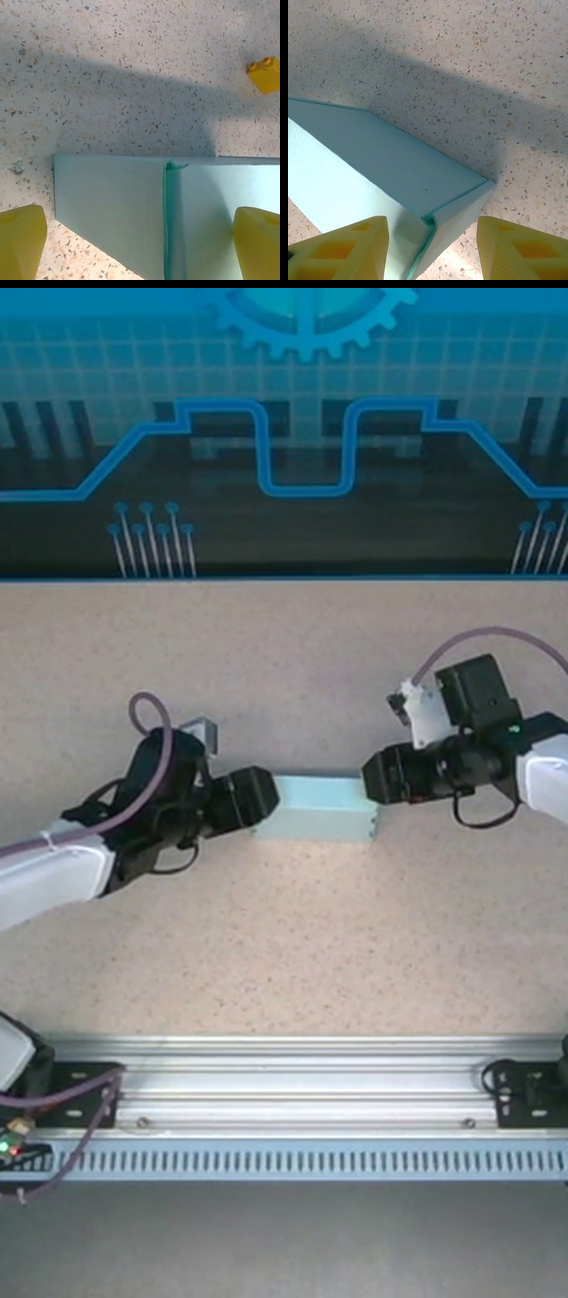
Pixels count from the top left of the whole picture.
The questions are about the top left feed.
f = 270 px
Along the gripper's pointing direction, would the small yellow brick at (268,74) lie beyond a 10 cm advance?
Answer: Yes
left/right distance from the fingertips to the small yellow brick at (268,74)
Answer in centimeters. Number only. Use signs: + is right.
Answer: 14.3
